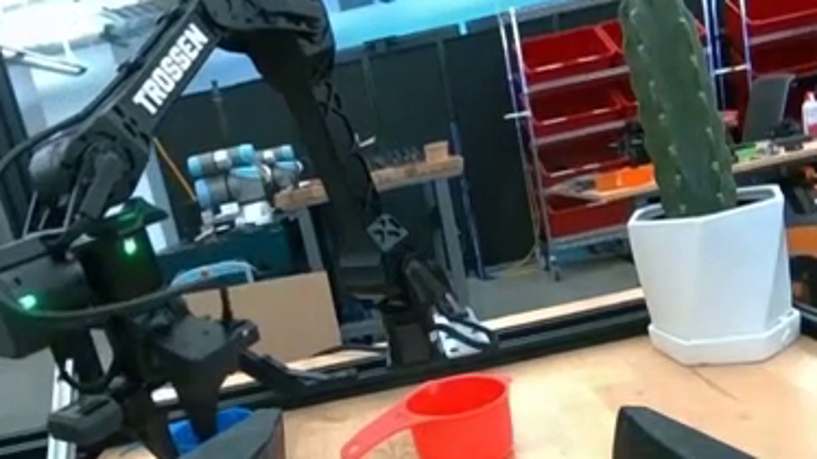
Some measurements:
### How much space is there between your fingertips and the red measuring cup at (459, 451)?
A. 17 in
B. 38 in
A

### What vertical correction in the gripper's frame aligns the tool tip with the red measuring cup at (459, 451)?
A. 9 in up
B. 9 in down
B

